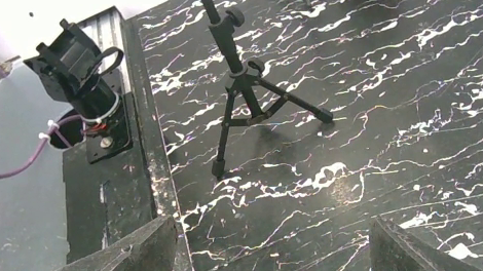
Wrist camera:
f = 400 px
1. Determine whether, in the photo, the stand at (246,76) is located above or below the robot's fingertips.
above
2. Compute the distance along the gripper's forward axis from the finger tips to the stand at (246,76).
31.4 centimetres
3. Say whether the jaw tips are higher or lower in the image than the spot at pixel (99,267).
higher
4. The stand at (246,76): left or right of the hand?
left
